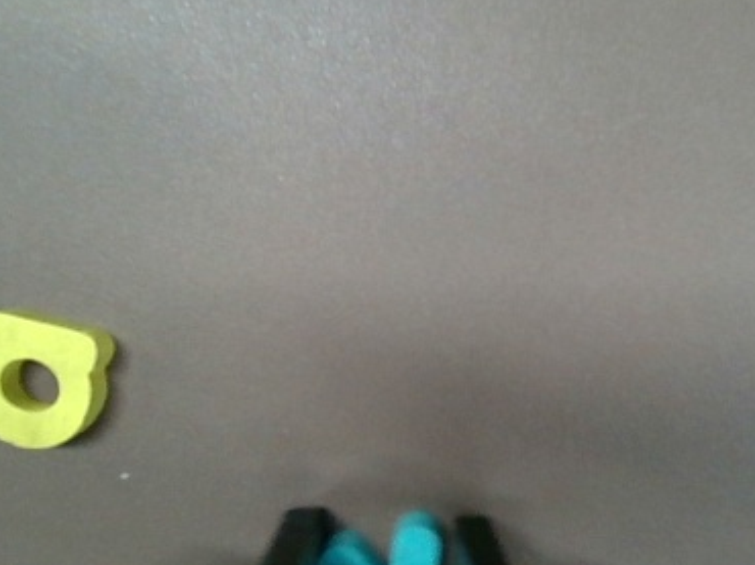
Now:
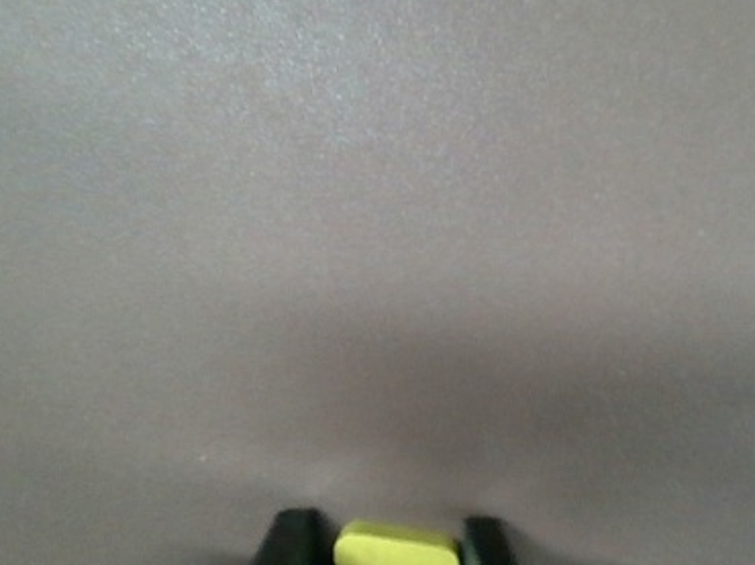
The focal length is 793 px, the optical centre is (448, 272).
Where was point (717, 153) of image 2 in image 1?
out of view
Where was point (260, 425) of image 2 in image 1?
out of view
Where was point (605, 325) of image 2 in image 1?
[266, 126]
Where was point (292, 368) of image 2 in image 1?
out of view
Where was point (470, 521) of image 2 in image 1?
on the gripper
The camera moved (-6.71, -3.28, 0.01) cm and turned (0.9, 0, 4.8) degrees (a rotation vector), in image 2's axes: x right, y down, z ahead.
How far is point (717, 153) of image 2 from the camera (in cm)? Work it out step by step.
In image 1: out of view, so can't triangulate
Depth ~ 14.9 cm
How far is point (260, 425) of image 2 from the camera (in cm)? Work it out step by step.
In image 1: out of view, so can't triangulate
Depth ~ 15.5 cm
